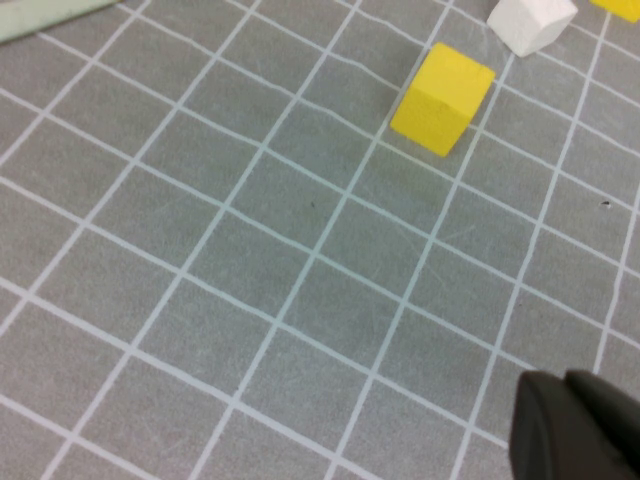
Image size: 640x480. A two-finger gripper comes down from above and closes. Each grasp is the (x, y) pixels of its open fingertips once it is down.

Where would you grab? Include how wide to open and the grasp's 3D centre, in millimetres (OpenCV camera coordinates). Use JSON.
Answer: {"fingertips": [[388, 85], [479, 137]], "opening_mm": 58, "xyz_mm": [64, -78, 334]}

